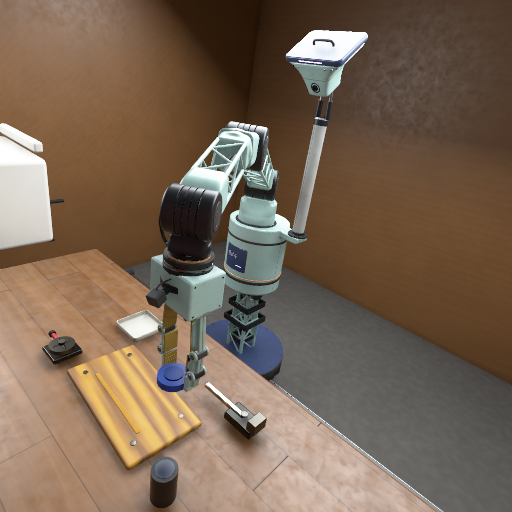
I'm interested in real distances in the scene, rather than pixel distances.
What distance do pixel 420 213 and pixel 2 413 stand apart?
2617 millimetres

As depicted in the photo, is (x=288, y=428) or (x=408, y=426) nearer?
(x=288, y=428)

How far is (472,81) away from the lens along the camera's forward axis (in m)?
2.283

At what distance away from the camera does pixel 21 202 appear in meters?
1.696

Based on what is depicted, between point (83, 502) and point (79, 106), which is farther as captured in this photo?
point (79, 106)

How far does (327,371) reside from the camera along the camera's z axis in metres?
2.375

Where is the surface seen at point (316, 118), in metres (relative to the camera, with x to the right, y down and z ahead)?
(0.236, -0.536, 1.441)

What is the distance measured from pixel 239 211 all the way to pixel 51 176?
1.520 metres

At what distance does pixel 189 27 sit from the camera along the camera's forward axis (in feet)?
9.069

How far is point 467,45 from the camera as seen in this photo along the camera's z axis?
2.259 meters

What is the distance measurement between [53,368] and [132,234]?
208.0cm

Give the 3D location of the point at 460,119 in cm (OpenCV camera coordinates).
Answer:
(131.3, -87.6, 237.2)

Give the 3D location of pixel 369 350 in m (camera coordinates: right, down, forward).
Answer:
(0.810, 0.675, 2.638)

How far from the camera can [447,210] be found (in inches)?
100.20

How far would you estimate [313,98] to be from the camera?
3.033 m

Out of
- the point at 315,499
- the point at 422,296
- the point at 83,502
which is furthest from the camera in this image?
the point at 422,296

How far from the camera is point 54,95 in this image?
2.286 m

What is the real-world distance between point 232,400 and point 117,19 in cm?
247.2

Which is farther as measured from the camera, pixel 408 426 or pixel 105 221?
pixel 105 221

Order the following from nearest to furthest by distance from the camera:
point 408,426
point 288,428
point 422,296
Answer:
point 288,428
point 408,426
point 422,296

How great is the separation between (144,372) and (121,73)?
2198 millimetres

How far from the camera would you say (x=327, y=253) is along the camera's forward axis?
10.772 feet

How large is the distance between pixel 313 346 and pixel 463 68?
2.028 metres
